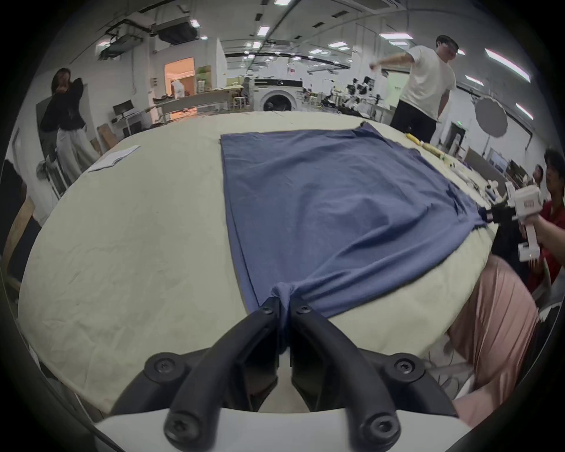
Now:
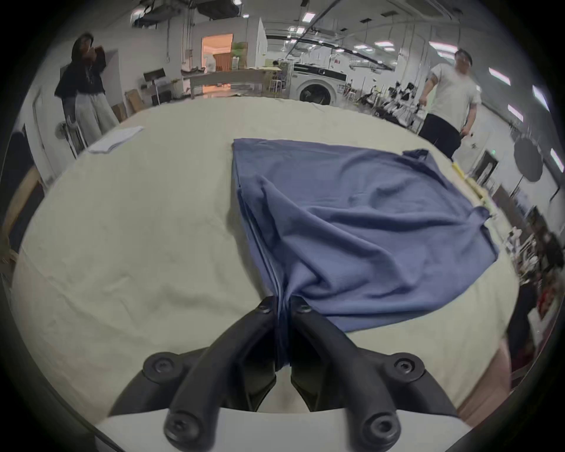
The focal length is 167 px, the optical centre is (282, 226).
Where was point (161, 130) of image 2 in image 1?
[156, 144]
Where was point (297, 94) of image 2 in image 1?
[260, 107]
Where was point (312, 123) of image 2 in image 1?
[273, 124]
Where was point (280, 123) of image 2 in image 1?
[248, 127]
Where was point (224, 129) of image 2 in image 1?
[207, 136]
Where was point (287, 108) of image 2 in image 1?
[252, 117]
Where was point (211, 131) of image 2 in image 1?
[198, 139]
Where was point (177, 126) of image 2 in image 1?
[168, 140]
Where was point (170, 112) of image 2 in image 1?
[155, 134]
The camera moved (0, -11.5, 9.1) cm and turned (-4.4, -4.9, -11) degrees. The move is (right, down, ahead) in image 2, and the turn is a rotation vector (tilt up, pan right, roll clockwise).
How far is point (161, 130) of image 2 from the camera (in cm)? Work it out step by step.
In image 1: (156, 144)
Lens distortion: too large to triangulate
Depth ≈ 31.9 cm
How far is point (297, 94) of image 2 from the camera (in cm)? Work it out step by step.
In image 1: (260, 107)
Lens distortion: too large to triangulate
Depth ≈ 141.0 cm
